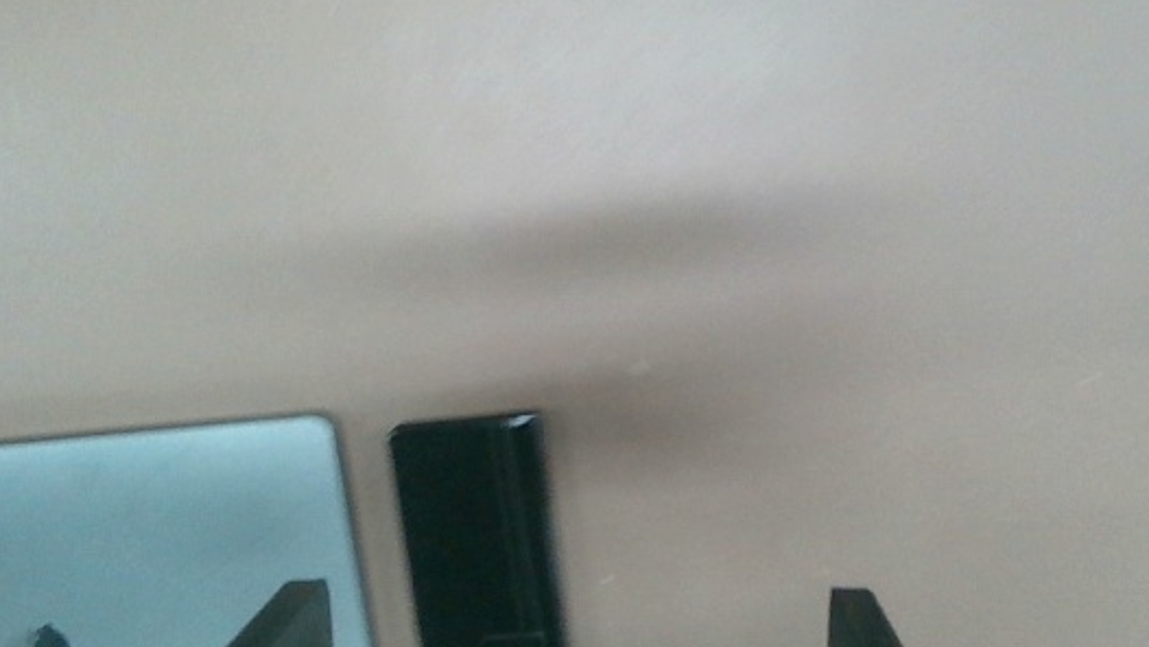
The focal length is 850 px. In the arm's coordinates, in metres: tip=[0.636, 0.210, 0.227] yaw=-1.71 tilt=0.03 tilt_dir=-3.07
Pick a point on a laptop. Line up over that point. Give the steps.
Laptop: at (108, 558)
Where the gripper would land: (613, 355)
Gap right in the image ≈ -0.240 m
Gap up in the image ≈ -0.092 m
Image right, in the arm's axes = (cos(yaw), sin(yaw)) = (cos(-1.71), sin(-1.71)) = (-0.139, -0.990)
Image up, in the arm's axes = (-sin(yaw), cos(yaw)) = (0.990, -0.139)
Move = gap right × image right + gap up × image up = -0.240 × (-0.139, -0.990) + (-0.092) × (0.990, -0.139) = (-0.058, 0.250) m
Target = tip + move = (0.636, 0.210) + (-0.058, 0.250) = (0.578, 0.460) m
Length of the move = √((-0.058)² + 0.250²) = 0.257 m
Lined up already (within 0.02 m)? 0.257 ≥ 0.02, so no
